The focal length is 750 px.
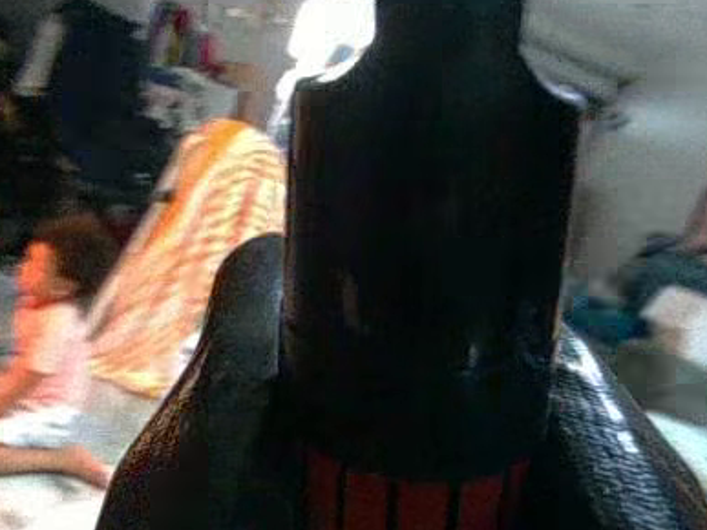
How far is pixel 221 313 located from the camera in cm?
7.3

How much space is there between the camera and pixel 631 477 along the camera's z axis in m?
0.058

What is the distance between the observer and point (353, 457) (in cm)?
6.0

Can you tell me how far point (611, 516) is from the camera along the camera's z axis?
0.185 ft

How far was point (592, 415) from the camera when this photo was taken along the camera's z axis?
63 millimetres

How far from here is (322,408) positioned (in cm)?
6.0

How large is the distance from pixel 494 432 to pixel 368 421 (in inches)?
0.40

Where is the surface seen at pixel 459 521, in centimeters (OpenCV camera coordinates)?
(0.9, 2.1, 6.1)

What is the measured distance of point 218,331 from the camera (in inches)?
2.76

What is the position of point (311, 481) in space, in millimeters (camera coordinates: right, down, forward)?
(-4, 18, 62)

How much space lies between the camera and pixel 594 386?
6.6cm

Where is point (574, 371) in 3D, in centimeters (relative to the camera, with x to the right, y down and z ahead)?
(2.0, 1.0, 6.8)

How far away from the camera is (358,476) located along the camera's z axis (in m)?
0.060
